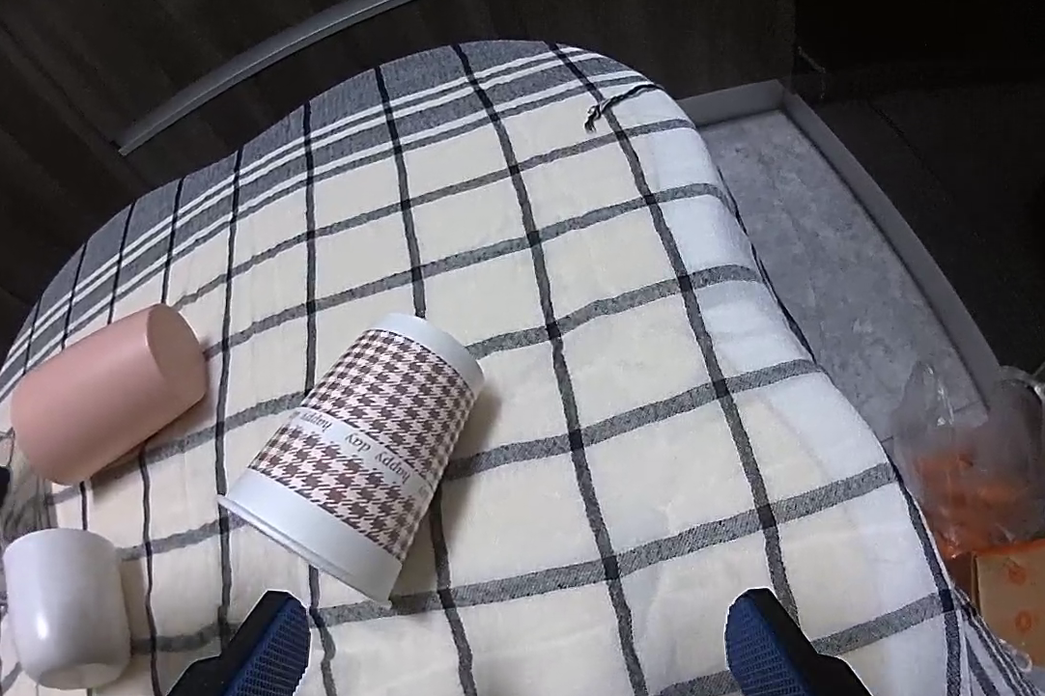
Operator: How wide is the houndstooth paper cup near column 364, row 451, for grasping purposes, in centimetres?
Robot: 5.4
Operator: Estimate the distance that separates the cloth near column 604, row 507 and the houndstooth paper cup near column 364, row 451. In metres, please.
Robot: 0.088
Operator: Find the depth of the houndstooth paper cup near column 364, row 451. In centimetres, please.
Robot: 18.4
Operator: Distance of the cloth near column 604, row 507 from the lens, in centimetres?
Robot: 21.4
